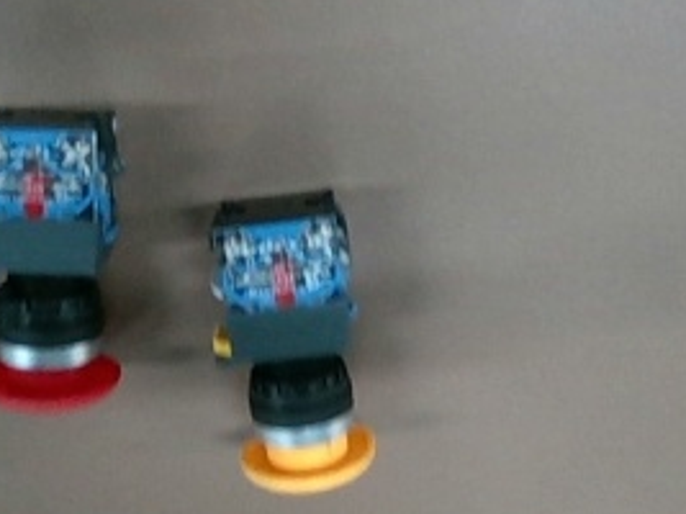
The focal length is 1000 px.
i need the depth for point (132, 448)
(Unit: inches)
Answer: 12.1 inches
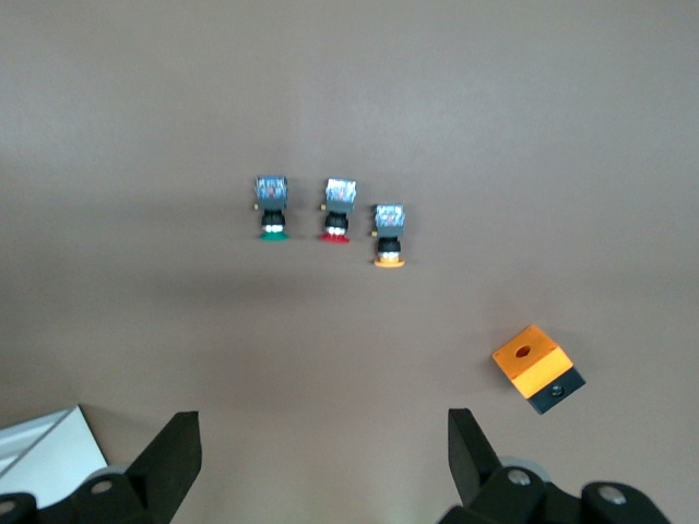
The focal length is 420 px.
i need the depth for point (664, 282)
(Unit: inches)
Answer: 22.6 inches
